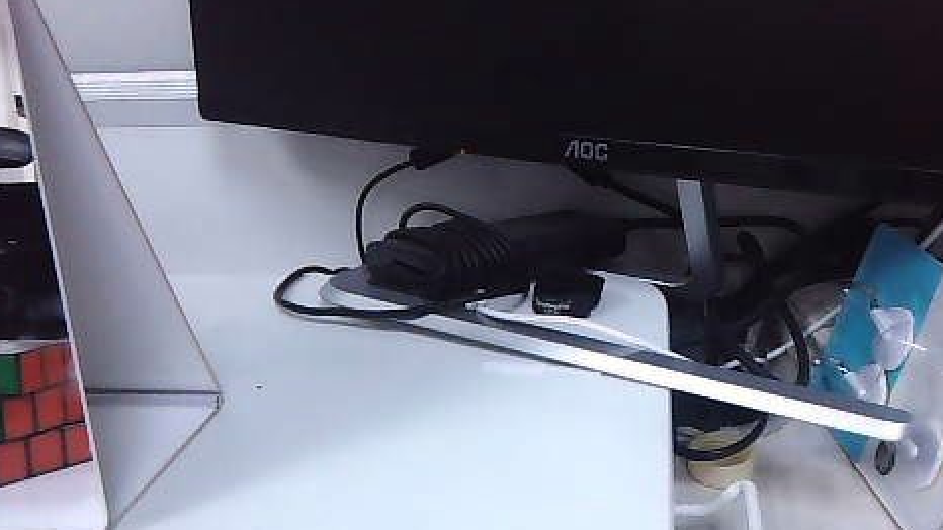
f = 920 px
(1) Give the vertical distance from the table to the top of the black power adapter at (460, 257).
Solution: 3.7 centimetres
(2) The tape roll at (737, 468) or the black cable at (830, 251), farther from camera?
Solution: the black cable
